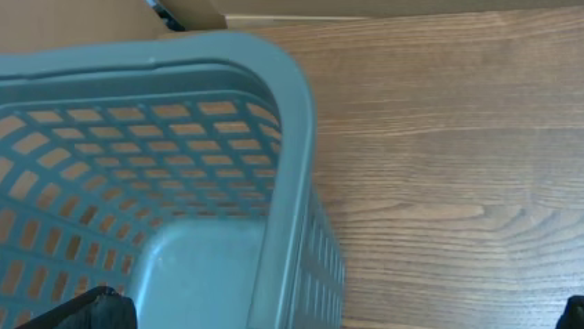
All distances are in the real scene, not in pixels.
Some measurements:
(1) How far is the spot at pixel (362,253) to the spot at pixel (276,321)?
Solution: 297 millimetres
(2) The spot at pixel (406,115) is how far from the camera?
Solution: 512 millimetres
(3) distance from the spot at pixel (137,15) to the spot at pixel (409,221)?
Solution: 546 millimetres
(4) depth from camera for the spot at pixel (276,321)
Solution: 181 millimetres
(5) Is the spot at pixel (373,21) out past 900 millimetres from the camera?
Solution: no
